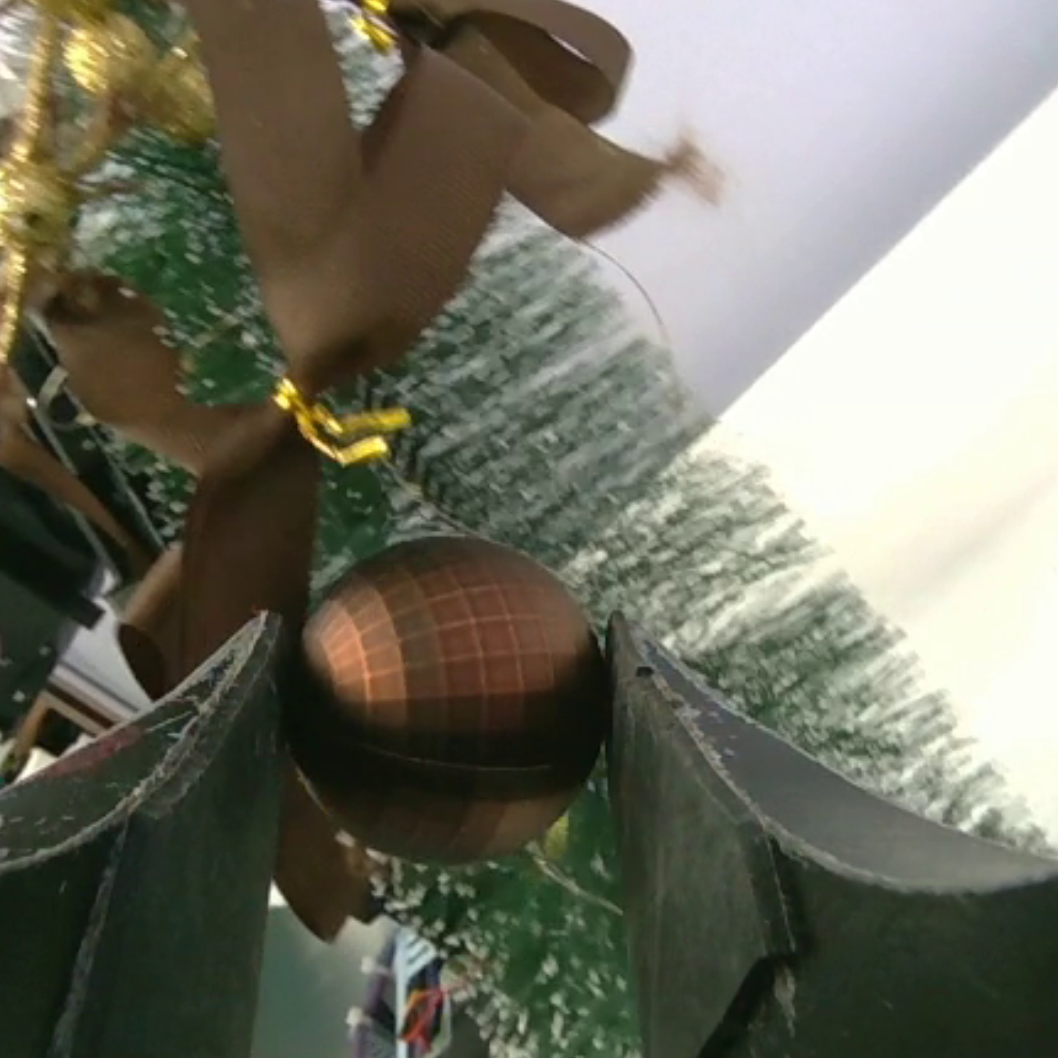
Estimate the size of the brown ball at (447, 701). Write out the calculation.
Actual span ≈ 4.4 cm
Edges: (397, 854), (500, 546)
Span in pixels = √((500 - 397)² + (854 - 546)²) = 325 px
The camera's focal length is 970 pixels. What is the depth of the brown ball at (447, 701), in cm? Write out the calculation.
Depth = focal length × actual span / span in pixels = 970 × 4.4 / 325 = 13.1 cm
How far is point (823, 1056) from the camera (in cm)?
6.1
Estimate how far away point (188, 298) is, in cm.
16.9
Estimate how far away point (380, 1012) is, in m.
0.501
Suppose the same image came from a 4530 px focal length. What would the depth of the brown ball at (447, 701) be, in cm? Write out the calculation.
Depth = focal length × actual span / span in pixels = 4530 × 4.4 / 325 = 61.3 cm
